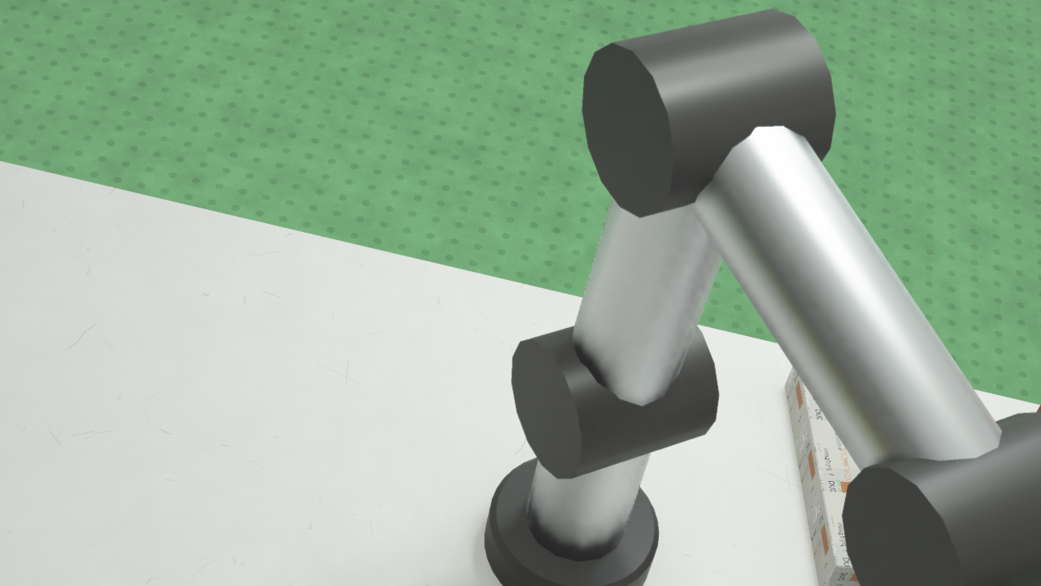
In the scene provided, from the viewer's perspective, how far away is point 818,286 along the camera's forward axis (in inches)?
30.95

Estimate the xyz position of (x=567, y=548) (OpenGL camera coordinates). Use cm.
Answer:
(3.0, -16.4, -107.8)

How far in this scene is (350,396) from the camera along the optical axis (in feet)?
3.923

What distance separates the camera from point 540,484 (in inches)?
41.83

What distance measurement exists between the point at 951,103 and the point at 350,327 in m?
1.836

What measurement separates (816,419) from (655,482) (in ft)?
0.406

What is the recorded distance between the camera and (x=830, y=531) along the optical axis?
1129mm

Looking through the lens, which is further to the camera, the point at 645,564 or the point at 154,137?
the point at 154,137

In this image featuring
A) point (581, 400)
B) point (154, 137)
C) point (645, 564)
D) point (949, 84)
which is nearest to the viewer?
point (581, 400)

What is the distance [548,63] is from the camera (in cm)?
274.8

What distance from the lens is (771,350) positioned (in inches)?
50.63

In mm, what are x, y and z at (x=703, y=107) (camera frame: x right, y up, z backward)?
(86, 87, -789)

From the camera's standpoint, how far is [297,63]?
104.54 inches

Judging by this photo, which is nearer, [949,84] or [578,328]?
[578,328]

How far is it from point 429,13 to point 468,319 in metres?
1.607

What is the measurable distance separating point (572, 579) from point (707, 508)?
0.142 m

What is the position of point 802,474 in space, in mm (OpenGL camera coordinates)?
(201, -129, -1200)

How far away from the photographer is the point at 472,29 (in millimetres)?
2778

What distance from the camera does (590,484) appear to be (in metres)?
1.027

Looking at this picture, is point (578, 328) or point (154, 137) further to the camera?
point (154, 137)

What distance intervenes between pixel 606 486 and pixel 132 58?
177.7cm

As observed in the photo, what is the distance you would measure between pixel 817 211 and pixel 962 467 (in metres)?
0.136

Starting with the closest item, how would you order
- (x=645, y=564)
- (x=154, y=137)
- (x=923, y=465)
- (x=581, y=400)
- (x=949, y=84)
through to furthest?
(x=923, y=465)
(x=581, y=400)
(x=645, y=564)
(x=154, y=137)
(x=949, y=84)
